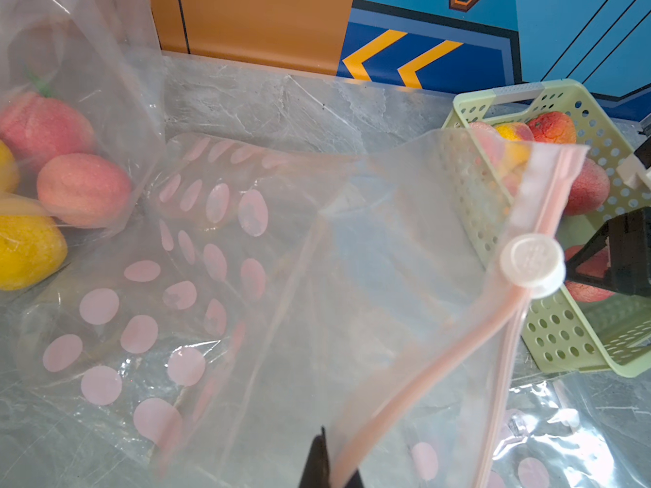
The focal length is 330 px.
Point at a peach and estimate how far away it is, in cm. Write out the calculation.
Pixel: (82, 184)
Endpoints: (66, 222), (98, 156)
Size in pixels = sqrt((98 - 66)**2 + (222 - 156)**2) = 73 px
True size ~ 5.9 cm
Depth = focal length * true size / size in pixels = 330 * 5.9 / 73 = 26.7 cm
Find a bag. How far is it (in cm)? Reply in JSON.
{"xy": [280, 307], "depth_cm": 31.2}
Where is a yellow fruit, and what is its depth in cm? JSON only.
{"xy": [14, 249], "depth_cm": 24.0}
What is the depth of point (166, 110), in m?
0.369
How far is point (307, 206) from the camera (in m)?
0.359
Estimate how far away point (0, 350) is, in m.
0.256
